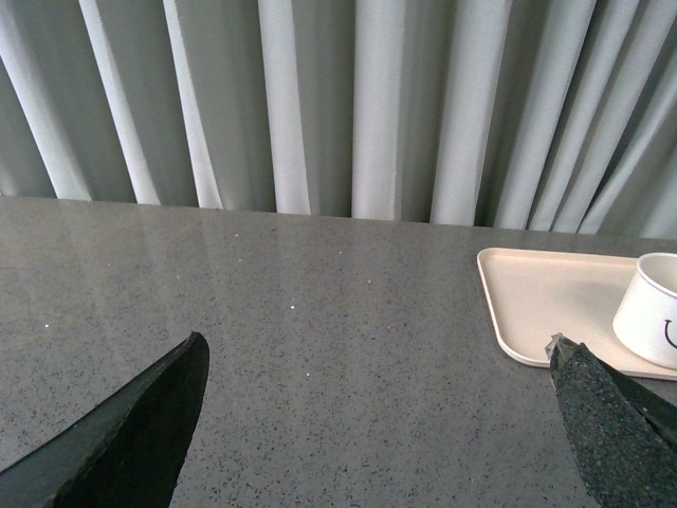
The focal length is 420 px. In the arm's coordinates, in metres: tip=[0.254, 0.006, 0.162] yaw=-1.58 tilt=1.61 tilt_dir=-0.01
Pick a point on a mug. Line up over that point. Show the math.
Mug: at (645, 322)
Spot straight below the gripper: below the image
Offset right in the image ≈ 0.290 m
Offset up in the image ≈ 0.247 m
Image right, in the arm's axes = (cos(yaw), sin(yaw)) = (cos(-1.58), sin(-1.58)) = (-0.009, -1.000)
Image up, in the arm's axes = (-sin(yaw), cos(yaw)) = (1.000, -0.009)
Move = offset right × image right + offset up × image up = 0.290 × (-0.009, -1.000) + 0.247 × (1.000, -0.009) = (0.244, -0.292) m
Target = tip + move = (0.254, 0.006) + (0.244, -0.292) = (0.498, -0.286) m
Distance to move = √(0.244² + (-0.292)²) = 0.381 m
Lined up to begin with (within 0.02 m)? 0.381 ≥ 0.02, so no
